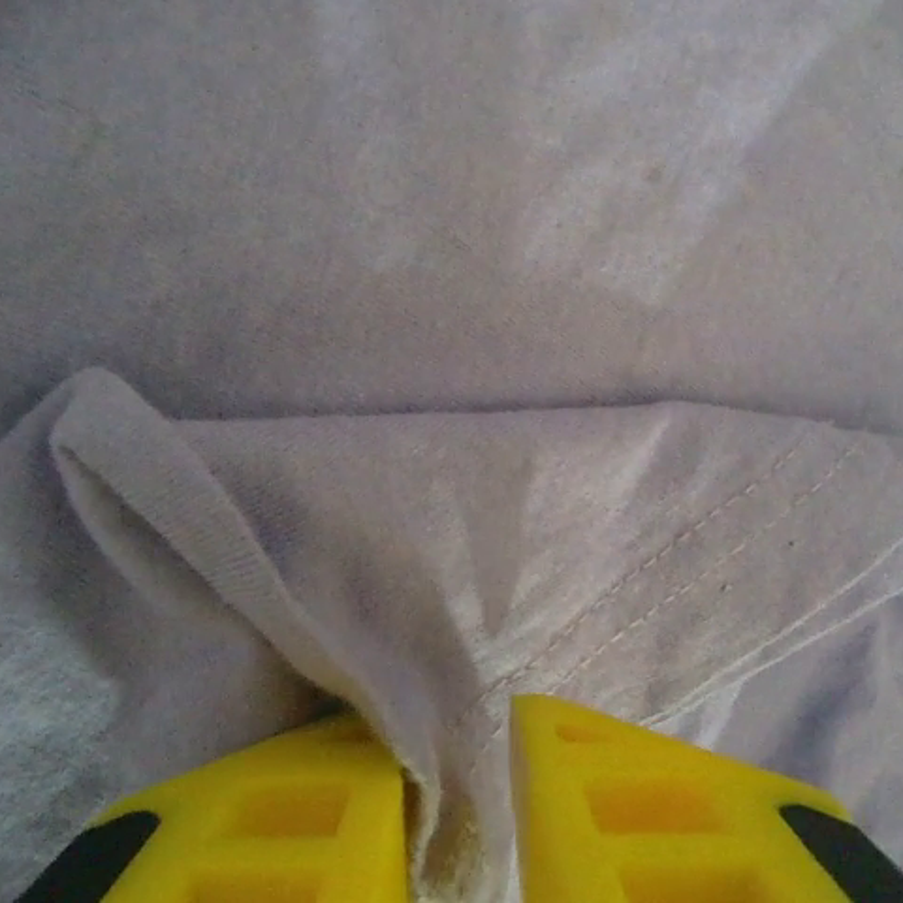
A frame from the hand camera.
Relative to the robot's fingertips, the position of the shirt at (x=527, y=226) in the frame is higher.
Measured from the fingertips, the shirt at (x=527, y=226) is 6.4 cm away.
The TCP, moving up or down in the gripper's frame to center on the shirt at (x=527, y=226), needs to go 5.7 cm up.
